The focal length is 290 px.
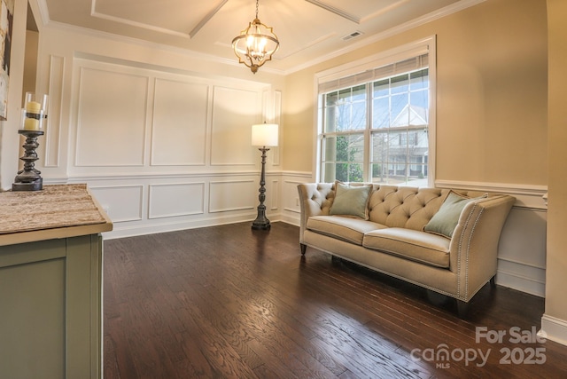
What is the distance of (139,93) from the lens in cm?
403

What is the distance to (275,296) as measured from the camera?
2.30 m

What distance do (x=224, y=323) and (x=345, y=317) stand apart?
82 centimetres

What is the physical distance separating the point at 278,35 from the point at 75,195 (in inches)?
121

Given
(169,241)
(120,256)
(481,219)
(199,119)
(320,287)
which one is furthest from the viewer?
(199,119)

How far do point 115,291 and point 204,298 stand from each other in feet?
2.40

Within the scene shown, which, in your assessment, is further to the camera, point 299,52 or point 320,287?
point 299,52

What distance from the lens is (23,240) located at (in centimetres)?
79

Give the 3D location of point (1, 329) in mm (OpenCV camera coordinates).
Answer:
(-773, 384, 804)

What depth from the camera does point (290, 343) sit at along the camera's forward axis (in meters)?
1.71

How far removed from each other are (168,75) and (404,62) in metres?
3.16

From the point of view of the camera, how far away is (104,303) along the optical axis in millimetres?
2133

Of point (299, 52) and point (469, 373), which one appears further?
point (299, 52)

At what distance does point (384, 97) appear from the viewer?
3.63 m

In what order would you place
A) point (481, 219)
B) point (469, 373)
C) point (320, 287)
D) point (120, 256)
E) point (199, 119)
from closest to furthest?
point (469, 373), point (481, 219), point (320, 287), point (120, 256), point (199, 119)

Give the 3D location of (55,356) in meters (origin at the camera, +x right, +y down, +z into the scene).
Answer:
(-0.68, 0.50, 0.88)

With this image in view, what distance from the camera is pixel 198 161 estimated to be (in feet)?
14.9

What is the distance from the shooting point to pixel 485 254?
7.27 ft

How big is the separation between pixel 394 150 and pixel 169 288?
112 inches

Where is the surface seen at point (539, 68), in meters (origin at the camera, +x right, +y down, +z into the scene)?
(2.07, -0.98, 2.38)

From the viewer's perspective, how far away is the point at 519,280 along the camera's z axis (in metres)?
2.49

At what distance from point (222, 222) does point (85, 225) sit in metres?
3.96

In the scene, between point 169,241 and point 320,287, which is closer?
point 320,287
